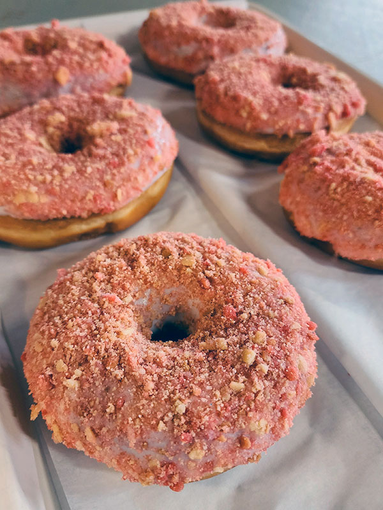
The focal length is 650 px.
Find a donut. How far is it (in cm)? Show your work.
Pixel: (170, 357)
Edges: (22, 359), (313, 352)
Size in the image = sqrt((313 - 22)**2 + (359 - 352)**2) = 291 px
True size ~ 9.3 cm
Depth = focal length * true size / size in the image = 650 * 9.3 / 291 = 20.8 cm
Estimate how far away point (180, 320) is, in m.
0.235
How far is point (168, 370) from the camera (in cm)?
20.5
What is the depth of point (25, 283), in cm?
26.0
